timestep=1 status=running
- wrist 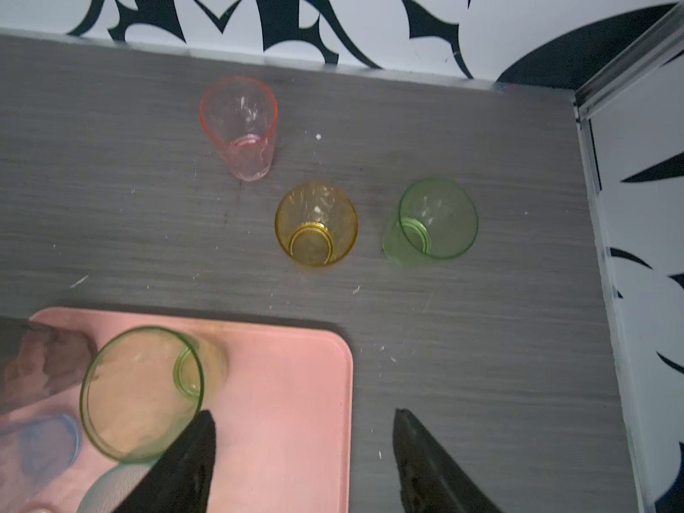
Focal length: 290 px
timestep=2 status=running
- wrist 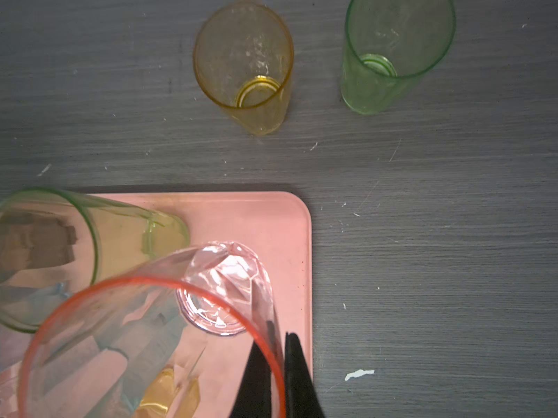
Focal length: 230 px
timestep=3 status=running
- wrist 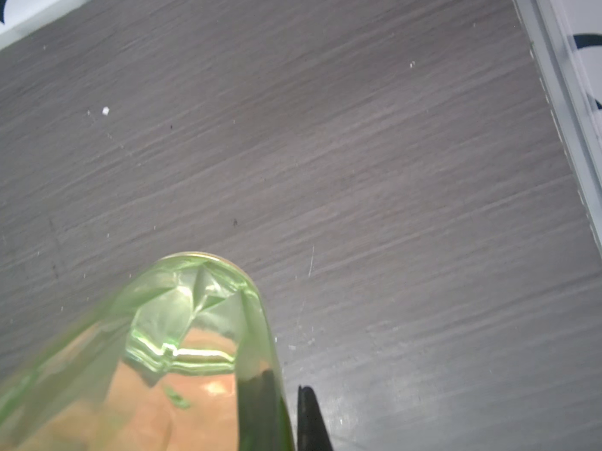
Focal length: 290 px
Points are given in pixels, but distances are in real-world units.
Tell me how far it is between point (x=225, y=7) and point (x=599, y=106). The distance of point (x=225, y=7) from point (x=599, y=106) is about 37.8 centimetres.
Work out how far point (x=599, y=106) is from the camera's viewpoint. Point (x=599, y=106) has a depth from the camera of 28.9 centimetres.
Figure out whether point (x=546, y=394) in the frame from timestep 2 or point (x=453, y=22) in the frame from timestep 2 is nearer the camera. Between point (x=453, y=22) in the frame from timestep 2 and point (x=546, y=394) in the frame from timestep 2, the one more in the foreground is point (x=453, y=22) in the frame from timestep 2.
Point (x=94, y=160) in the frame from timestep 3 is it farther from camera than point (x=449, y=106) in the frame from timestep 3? Yep.
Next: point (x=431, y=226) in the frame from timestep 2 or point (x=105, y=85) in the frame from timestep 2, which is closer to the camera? Depth-wise, of point (x=431, y=226) in the frame from timestep 2 and point (x=105, y=85) in the frame from timestep 2, the nearer is point (x=431, y=226) in the frame from timestep 2.
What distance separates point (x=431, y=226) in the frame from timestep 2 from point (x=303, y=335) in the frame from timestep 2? A straight line from point (x=431, y=226) in the frame from timestep 2 to point (x=303, y=335) in the frame from timestep 2 would be 18.5 centimetres long.
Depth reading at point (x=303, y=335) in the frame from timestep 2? Point (x=303, y=335) in the frame from timestep 2 sits 26.4 centimetres from the camera.
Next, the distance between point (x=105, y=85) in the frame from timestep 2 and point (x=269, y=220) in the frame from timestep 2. Straight-line distance, point (x=105, y=85) in the frame from timestep 2 to point (x=269, y=220) in the frame from timestep 2: 26.4 centimetres.
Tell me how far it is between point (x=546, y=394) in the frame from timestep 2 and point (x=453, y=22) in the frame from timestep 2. The real-world distance between point (x=546, y=394) in the frame from timestep 2 and point (x=453, y=22) in the frame from timestep 2 is approximately 35.6 centimetres.
